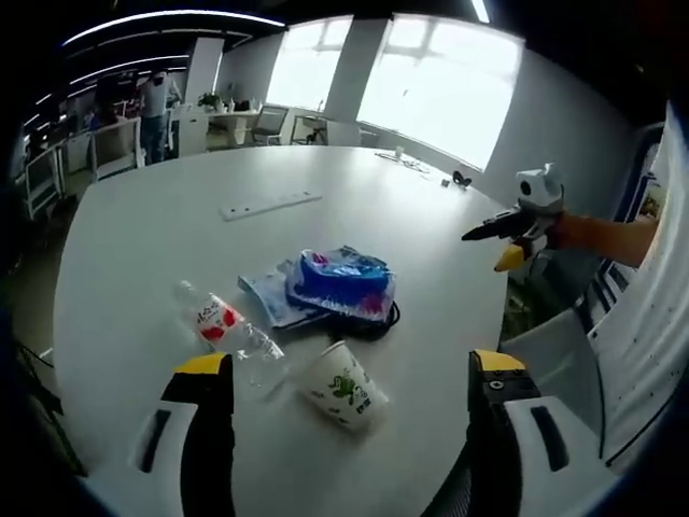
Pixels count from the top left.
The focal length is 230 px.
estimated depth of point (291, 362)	244 mm
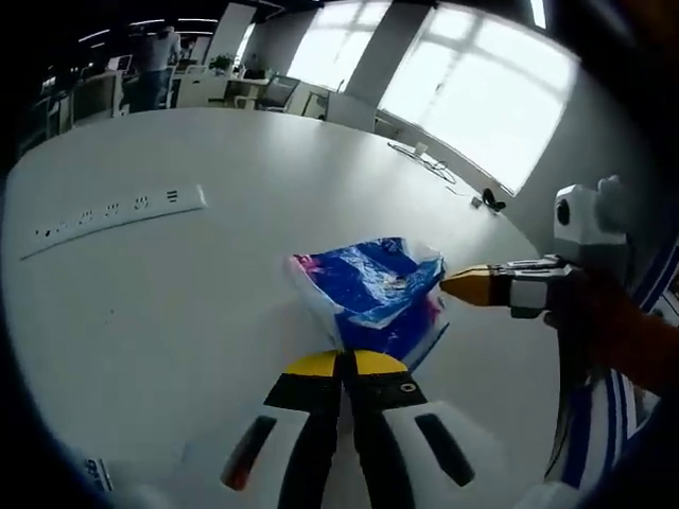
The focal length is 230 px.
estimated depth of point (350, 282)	143 mm
